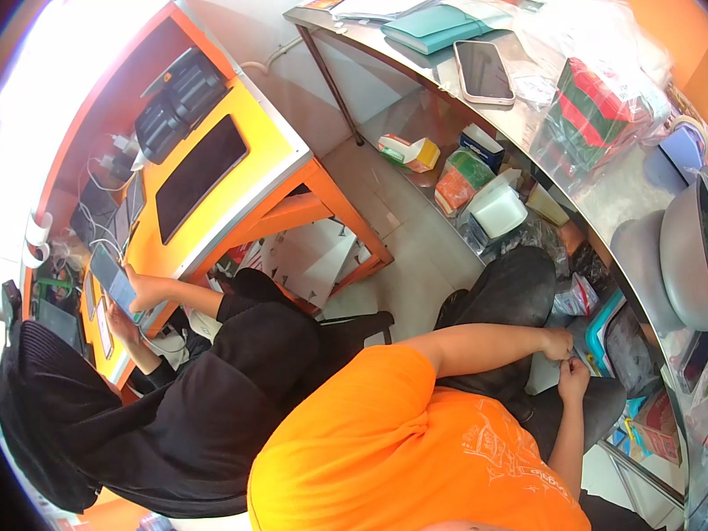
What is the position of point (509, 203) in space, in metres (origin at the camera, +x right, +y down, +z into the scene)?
(0.541, -0.223, 0.821)

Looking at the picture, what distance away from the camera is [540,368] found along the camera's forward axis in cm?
91.9

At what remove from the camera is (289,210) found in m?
0.477

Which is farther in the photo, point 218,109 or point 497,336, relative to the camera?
point 218,109

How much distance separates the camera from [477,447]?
0.220 meters

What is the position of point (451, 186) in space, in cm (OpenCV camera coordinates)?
(35.8, -29.7, 93.5)

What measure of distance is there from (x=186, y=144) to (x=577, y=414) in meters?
1.041

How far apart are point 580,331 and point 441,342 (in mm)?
763

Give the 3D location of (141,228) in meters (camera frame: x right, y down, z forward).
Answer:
(-0.501, -0.088, 0.485)

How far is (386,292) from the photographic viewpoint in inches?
47.18

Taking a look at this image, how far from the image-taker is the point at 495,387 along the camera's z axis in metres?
0.427

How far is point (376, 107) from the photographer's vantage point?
1.238 m

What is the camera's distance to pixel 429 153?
97.9 cm

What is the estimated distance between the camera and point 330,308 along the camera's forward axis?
1.251 m

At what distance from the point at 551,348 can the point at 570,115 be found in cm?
43.7

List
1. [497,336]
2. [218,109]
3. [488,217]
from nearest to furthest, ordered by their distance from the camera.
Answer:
1. [497,336]
2. [218,109]
3. [488,217]

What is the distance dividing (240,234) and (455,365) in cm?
42.5

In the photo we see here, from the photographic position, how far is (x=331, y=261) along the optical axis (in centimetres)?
91.6

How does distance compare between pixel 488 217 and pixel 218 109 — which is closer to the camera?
pixel 218 109

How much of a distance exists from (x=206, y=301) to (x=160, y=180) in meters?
0.351

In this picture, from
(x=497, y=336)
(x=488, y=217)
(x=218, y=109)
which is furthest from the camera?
(x=488, y=217)

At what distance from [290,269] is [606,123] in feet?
3.157
